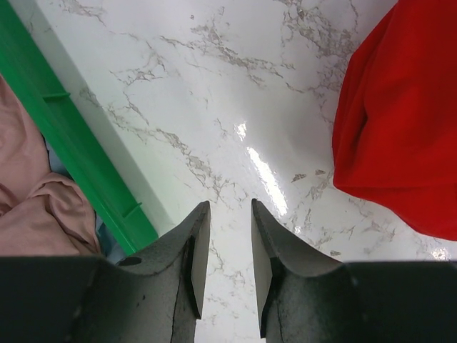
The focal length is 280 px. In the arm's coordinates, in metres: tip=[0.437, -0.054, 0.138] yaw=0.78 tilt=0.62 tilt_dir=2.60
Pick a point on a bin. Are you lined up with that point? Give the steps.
Bin: pixel (79, 156)
Going straight down, the gripper lands at: (253, 156)
Error right in the image ≈ -0.140 m
Error up in the image ≈ 0.008 m
Image right, in the arm's axes = (cos(yaw), sin(yaw)) = (cos(0.78), sin(0.78)) = (0.711, 0.703)
Image up, in the arm's axes = (-sin(yaw), cos(yaw)) = (-0.703, 0.711)
Move = error right × image right + error up × image up = -0.140 × (0.711, 0.703) + 0.008 × (-0.703, 0.711) = (-0.105, -0.093) m
Target = tip + move = (0.437, -0.054) + (-0.105, -0.093) = (0.332, -0.147) m
Distance to move = √((-0.105)² + (-0.093)²) = 0.140 m
Lined up (within 0.02 m)? 0.140 ≥ 0.02, so no
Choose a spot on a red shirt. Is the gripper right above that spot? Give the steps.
Red shirt: pixel (407, 121)
Going straight down, the gripper lands at: (253, 156)
Error right in the image ≈ 0.097 m
Error up in the image ≈ 0.042 m
Image right, in the arm's axes = (cos(yaw), sin(yaw)) = (cos(0.78), sin(0.78)) = (0.711, 0.703)
Image up, in the arm's axes = (-sin(yaw), cos(yaw)) = (-0.703, 0.711)
Move = error right × image right + error up × image up = 0.097 × (0.711, 0.703) + 0.042 × (-0.703, 0.711) = (0.039, 0.098) m
Target = tip + move = (0.437, -0.054) + (0.039, 0.098) = (0.476, 0.044) m
Distance to move = √(0.039² + 0.098²) = 0.105 m
Lined up (within 0.02 m)? 0.105 ≥ 0.02, so no
